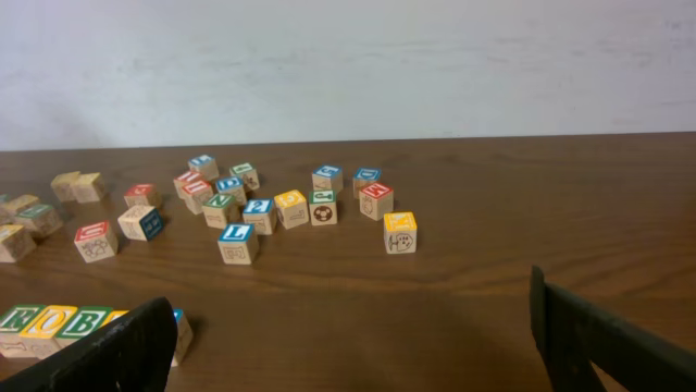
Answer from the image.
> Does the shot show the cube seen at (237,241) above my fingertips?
yes
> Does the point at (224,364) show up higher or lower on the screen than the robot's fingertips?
lower
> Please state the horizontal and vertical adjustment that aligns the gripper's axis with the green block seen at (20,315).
left: 26.4 cm, down: 13.5 cm
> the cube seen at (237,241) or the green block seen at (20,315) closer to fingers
cube
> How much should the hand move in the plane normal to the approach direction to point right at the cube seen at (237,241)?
left: 10.7 cm, down: 11.4 cm
